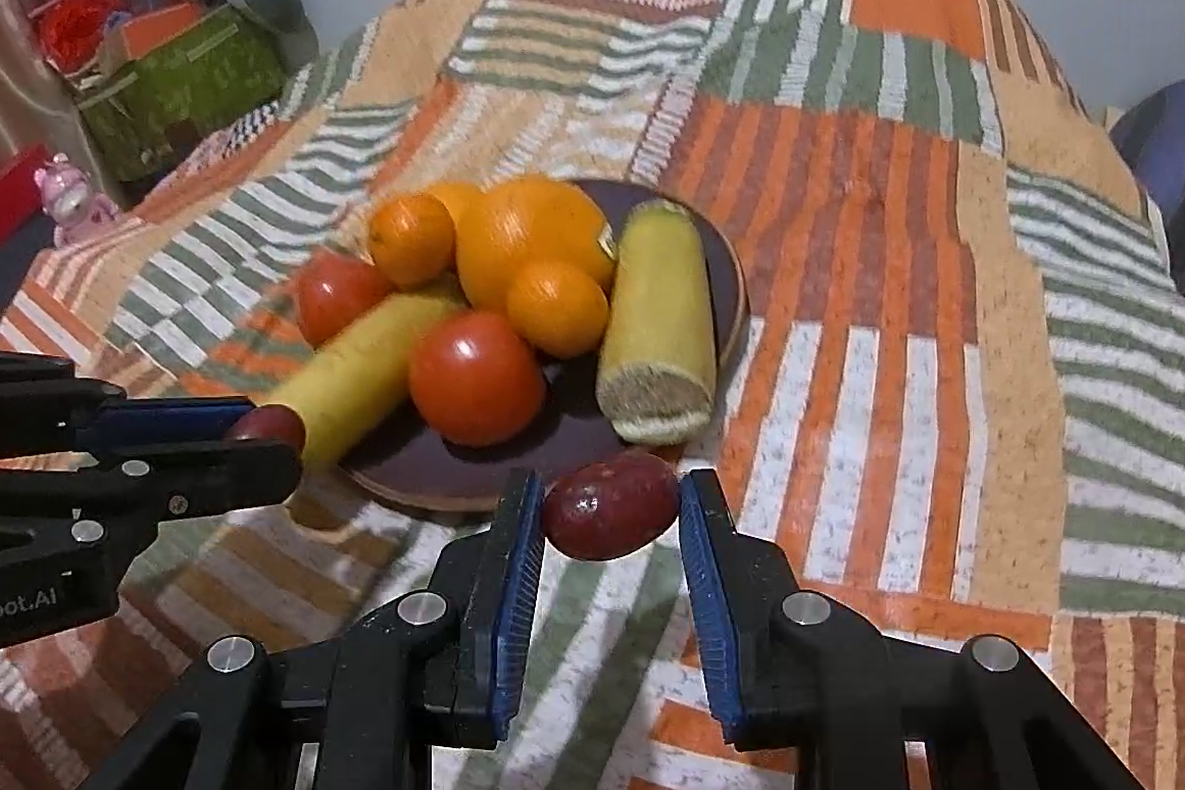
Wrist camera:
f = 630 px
Input: Not the length, the width: how wide is the tomato at (473,377), in mm?
Output: around 45 mm
Input: Please report the distance between the lens and the bedspread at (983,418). Report lengths in mm.
Output: around 193 mm
Input: What depth would a depth sensor at the camera report for the dark plate, in mm?
Output: around 228 mm
